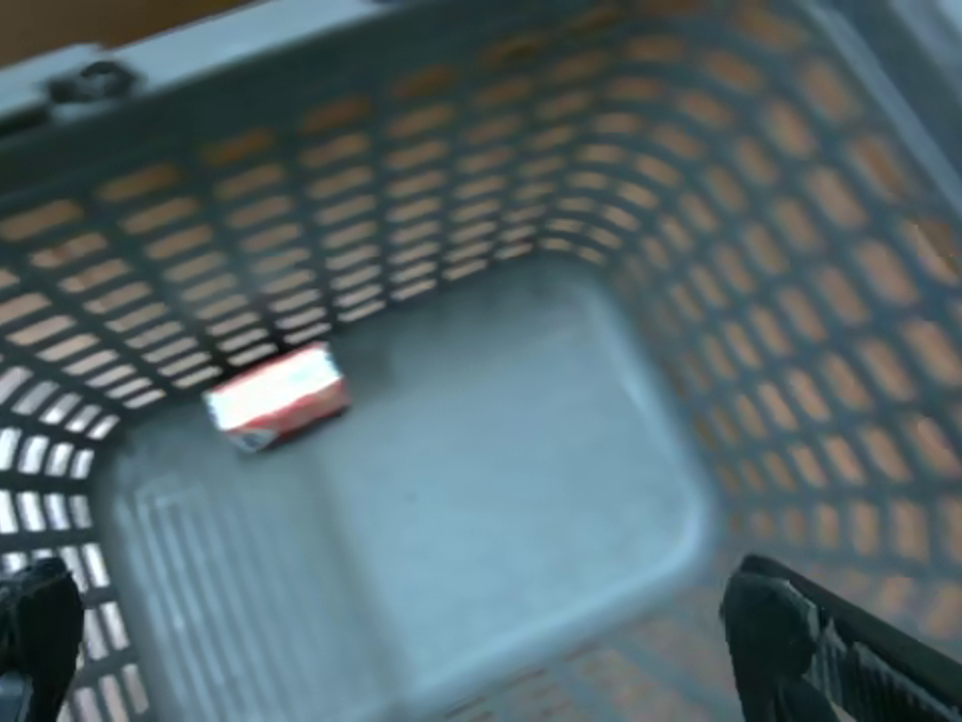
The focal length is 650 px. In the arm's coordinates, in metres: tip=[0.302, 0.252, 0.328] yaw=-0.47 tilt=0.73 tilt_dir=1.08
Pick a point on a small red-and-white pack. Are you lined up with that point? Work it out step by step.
Small red-and-white pack: at (291, 392)
Going straight down, the gripper lands at: (390, 556)
Offset right in the image ~ -0.058 m
Offset up in the image ~ 0.090 m
Image right, in the arm's axes = (cos(yaw), sin(yaw)) = (cos(-0.47), sin(-0.47)) = (0.892, -0.453)
Image up, in the arm's axes = (-sin(yaw), cos(yaw)) = (0.453, 0.892)
Move = offset right * image right + offset up * image up = -0.058 * (0.892, -0.453) + 0.090 * (0.453, 0.892) = (-0.011, 0.107) m
Goal = tip + move = (0.302, 0.252) + (-0.011, 0.107) = (0.291, 0.359) m
Distance to move = sqrt((-0.011)**2 + 0.107**2) = 0.108 m
Lined up (within 0.02 m)? 0.108 >= 0.02, so no
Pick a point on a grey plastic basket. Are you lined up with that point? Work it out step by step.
Grey plastic basket: at (692, 197)
Going straight down, the gripper lands at: (390, 556)
Offset right in the image ~ 0.146 m
Offset up in the image ~ 0.173 m
Image right, in the arm's axes = (cos(yaw), sin(yaw)) = (cos(-0.47), sin(-0.47)) = (0.892, -0.453)
Image up, in the arm's axes = (-sin(yaw), cos(yaw)) = (0.453, 0.892)
Move = offset right * image right + offset up * image up = 0.146 * (0.892, -0.453) + 0.173 * (0.453, 0.892) = (0.209, 0.088) m
Goal = tip + move = (0.302, 0.252) + (0.209, 0.088) = (0.511, 0.340) m
Distance to move = sqrt(0.209**2 + 0.088**2) = 0.227 m
Lined up (within 0.02 m)? 0.227 >= 0.02, so no
